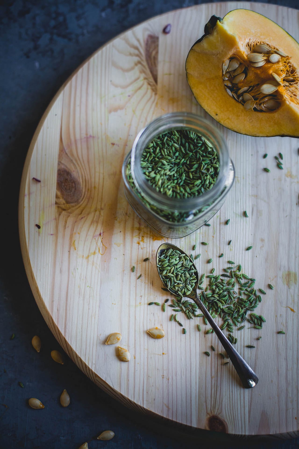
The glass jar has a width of 8.0 centimeters.
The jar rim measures 7.1 centimeters across.
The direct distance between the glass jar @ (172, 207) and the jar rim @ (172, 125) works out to 6.8 centimeters.
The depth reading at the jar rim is 31.7 centimeters.
